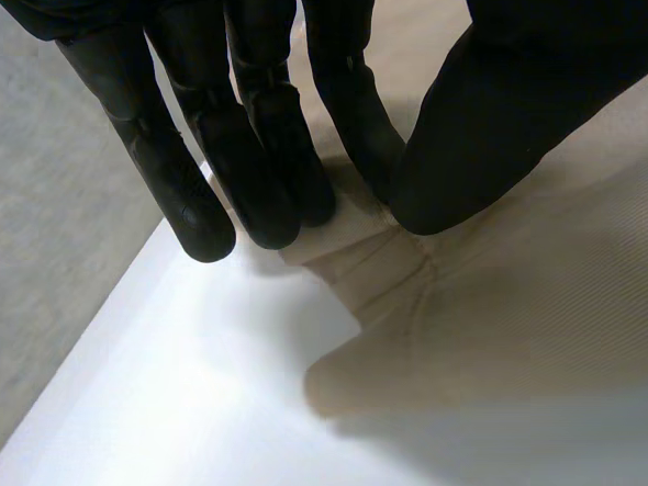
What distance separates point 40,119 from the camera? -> 44.9 centimetres
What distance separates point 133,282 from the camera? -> 42.9 centimetres
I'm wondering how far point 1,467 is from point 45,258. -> 19.8 centimetres
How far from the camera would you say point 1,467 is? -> 37.0 centimetres
